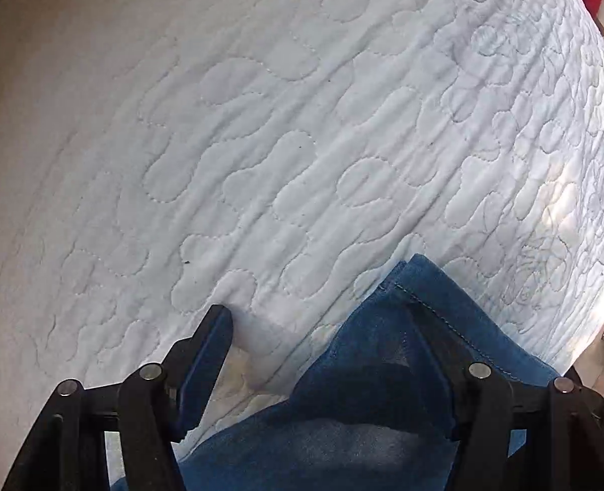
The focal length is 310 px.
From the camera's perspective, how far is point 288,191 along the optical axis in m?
0.122

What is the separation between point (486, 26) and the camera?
11.7cm

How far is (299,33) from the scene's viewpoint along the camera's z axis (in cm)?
10.9

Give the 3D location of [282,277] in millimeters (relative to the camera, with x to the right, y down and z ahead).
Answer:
(-8, 13, 129)

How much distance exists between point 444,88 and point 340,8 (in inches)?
2.45

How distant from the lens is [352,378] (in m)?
0.138

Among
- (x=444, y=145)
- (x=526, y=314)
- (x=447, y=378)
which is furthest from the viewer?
(x=526, y=314)

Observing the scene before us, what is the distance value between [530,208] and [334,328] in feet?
0.442

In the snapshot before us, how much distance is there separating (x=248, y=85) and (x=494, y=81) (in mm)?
128

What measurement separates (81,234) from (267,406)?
119 millimetres

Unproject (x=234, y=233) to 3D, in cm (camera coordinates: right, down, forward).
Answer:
(-2.7, -0.5, 12.2)

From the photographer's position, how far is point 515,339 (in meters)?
0.164

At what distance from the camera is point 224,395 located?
13.5cm

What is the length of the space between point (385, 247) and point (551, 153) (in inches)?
5.28

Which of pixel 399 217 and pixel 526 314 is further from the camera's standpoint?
pixel 526 314

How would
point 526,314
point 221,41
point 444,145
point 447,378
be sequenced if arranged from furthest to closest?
point 526,314, point 444,145, point 221,41, point 447,378

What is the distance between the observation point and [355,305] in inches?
5.29

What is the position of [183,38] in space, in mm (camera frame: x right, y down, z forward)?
(-51, -86, 102)

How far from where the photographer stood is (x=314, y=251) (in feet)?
0.424

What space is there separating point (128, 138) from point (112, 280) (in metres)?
0.060

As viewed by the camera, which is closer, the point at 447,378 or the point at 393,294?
the point at 447,378

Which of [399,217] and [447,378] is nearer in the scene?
[447,378]

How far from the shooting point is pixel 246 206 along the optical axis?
121 mm
